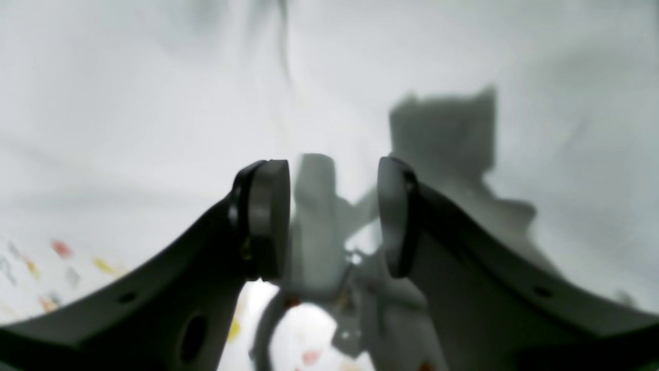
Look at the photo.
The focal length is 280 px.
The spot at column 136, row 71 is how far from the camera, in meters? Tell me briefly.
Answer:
The spot at column 136, row 71 appears at a camera distance of 0.163 m.
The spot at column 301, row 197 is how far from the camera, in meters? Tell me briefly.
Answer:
The spot at column 301, row 197 appears at a camera distance of 0.146 m.
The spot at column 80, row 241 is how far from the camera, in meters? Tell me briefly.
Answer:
The spot at column 80, row 241 appears at a camera distance of 0.167 m.
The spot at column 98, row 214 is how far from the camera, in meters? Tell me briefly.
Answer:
The spot at column 98, row 214 appears at a camera distance of 0.167 m.
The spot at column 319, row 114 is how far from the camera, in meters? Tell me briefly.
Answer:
The spot at column 319, row 114 appears at a camera distance of 0.145 m.
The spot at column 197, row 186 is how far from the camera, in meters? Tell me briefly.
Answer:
The spot at column 197, row 186 appears at a camera distance of 0.156 m.
